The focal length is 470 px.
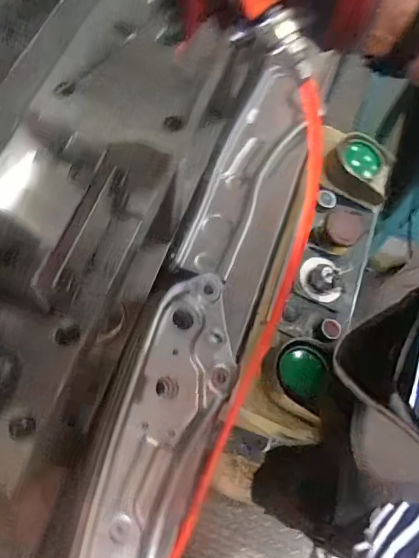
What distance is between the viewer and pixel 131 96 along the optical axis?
51.0cm

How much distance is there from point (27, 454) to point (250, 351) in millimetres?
357

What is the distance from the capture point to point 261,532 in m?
1.206

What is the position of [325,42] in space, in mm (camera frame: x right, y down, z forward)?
(87, -183, 385)

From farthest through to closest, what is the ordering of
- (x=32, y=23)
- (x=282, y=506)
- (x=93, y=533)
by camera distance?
(x=282, y=506) > (x=32, y=23) > (x=93, y=533)

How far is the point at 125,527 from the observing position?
43.5 cm

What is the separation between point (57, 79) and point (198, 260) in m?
0.283

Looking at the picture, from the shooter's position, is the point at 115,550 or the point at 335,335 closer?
the point at 115,550

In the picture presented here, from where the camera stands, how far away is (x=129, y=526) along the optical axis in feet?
1.434

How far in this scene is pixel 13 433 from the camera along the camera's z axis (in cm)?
33.0

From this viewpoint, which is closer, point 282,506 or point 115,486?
point 115,486

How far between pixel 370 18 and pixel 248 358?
15.67 inches

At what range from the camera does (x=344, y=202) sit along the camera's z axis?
0.790 metres

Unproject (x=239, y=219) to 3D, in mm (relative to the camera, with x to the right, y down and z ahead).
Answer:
(40, -85, 696)

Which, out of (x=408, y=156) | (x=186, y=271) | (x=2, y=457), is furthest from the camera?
(x=408, y=156)

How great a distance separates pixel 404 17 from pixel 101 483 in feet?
1.534

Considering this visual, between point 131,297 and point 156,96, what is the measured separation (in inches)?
10.07

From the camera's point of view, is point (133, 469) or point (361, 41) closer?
point (361, 41)

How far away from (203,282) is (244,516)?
0.914m

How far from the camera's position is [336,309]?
0.711 metres

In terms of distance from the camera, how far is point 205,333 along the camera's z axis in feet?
1.692

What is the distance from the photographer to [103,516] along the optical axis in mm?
432

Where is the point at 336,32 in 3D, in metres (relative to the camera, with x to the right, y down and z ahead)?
(0.093, -0.186, 0.376)
